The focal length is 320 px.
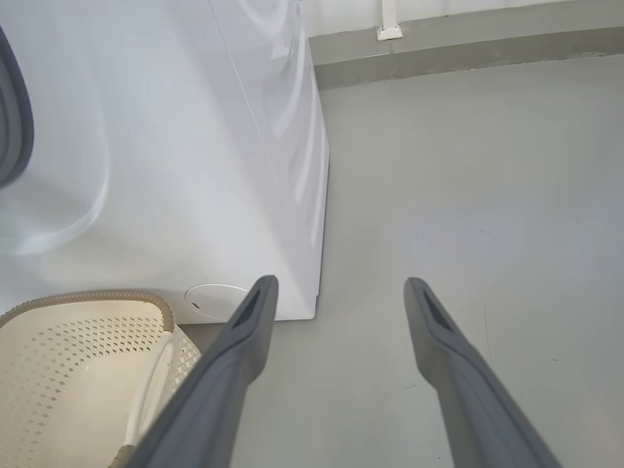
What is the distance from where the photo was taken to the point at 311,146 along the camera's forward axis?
0.501 m

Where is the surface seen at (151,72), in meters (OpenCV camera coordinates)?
(-0.097, -0.098, 0.197)

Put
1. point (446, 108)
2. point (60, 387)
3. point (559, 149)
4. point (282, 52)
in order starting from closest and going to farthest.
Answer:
point (282, 52) < point (60, 387) < point (559, 149) < point (446, 108)

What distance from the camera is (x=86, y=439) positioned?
17.38 inches

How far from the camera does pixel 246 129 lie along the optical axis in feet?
0.828

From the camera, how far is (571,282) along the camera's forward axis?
0.400 metres

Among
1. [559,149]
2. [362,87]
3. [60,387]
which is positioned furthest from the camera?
[362,87]

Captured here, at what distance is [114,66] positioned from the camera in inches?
7.68

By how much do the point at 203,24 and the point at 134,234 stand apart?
0.211 metres

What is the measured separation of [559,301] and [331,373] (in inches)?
12.13

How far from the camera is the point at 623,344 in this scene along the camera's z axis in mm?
336

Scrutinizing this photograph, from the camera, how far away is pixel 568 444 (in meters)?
0.295

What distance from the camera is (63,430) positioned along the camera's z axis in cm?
45.6

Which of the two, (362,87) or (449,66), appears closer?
(449,66)

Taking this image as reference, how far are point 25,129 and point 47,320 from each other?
0.310m

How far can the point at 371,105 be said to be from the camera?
81.2 cm

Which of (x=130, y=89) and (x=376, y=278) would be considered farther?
(x=376, y=278)

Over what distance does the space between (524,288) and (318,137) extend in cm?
39.7

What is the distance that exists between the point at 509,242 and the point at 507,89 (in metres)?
0.478

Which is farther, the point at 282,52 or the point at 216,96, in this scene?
the point at 282,52

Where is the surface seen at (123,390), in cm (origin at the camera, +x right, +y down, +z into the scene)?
(-27.5, 22.9, 47.5)

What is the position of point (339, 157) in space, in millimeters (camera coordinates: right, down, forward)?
(63, -168, 699)

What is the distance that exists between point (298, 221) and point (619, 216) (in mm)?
484
